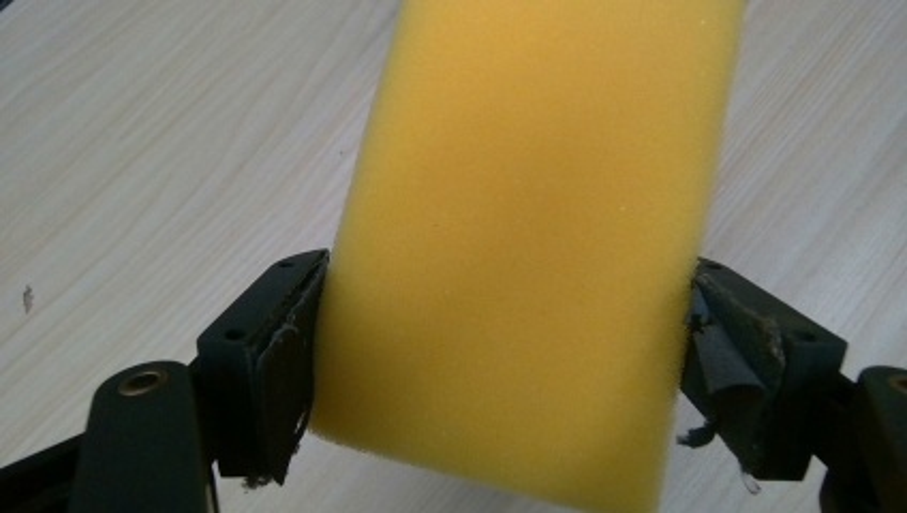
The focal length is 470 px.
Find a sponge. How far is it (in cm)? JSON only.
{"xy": [499, 349], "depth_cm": 8.2}
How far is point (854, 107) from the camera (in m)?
0.208
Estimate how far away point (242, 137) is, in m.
0.259
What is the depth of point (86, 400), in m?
0.226
